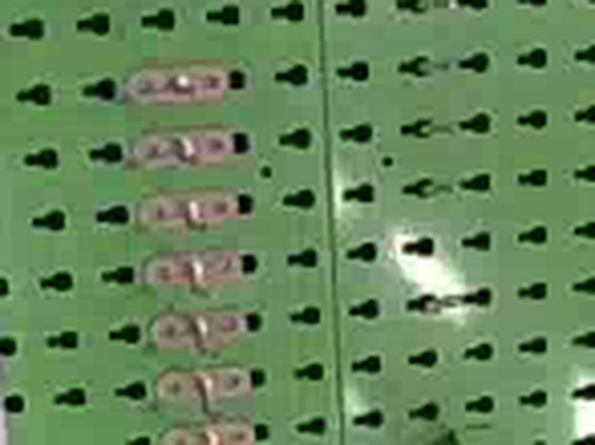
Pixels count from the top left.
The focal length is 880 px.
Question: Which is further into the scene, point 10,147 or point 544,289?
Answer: Point 544,289, it's more distant.

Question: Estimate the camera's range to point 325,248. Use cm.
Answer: Looks like 72.0 cm.

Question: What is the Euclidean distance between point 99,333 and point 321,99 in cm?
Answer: roughly 26.0 cm

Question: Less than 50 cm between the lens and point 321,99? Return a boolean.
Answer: False

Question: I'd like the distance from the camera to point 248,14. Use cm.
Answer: I'd say 66.7 cm.

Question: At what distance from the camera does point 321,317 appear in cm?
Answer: It's 73.3 cm away.

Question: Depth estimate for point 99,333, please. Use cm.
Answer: Its depth is about 70.6 cm.

